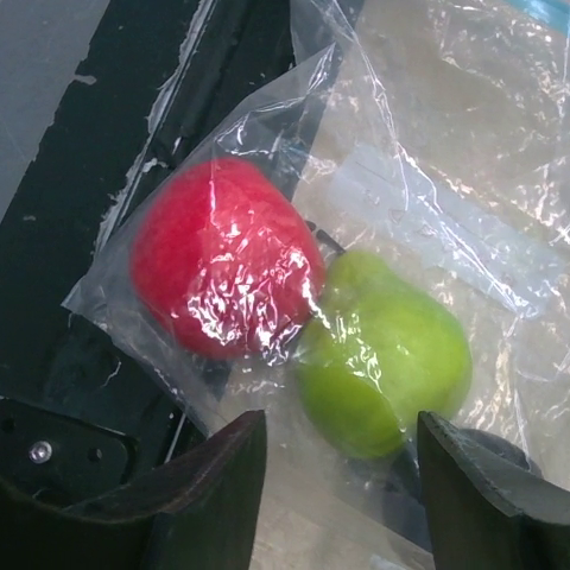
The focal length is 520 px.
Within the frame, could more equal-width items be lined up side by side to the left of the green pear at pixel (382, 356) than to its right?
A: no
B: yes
B
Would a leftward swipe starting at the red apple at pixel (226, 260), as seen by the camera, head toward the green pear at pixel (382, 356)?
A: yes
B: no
B
